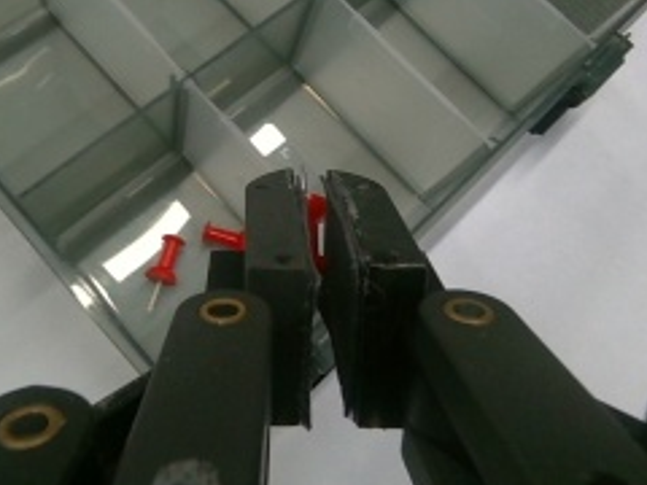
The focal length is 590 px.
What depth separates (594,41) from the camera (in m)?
0.171

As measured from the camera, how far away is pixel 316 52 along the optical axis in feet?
0.573

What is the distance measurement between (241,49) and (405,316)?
0.309 ft

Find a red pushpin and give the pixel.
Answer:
(316, 222)

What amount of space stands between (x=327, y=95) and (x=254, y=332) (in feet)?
0.434

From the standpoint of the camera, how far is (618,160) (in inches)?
8.54

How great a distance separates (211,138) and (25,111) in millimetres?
63

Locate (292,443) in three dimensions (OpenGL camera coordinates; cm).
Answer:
(-0.9, -5.5, -16.2)

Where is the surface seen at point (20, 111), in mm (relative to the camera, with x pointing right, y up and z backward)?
(-91, 39, -163)

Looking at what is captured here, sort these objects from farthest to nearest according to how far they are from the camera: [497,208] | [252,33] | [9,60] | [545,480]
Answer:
[497,208], [9,60], [252,33], [545,480]

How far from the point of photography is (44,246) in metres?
0.115

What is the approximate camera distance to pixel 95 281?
0.515 ft

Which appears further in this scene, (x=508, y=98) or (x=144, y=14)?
(x=508, y=98)

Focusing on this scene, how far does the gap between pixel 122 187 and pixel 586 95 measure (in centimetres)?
14.1

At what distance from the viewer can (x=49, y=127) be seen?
164 millimetres

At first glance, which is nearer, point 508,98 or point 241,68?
point 241,68

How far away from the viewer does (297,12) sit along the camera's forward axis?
15.7cm

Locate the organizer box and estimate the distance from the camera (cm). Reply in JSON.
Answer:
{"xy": [246, 63], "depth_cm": 15.9}

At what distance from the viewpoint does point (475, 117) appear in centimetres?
20.4
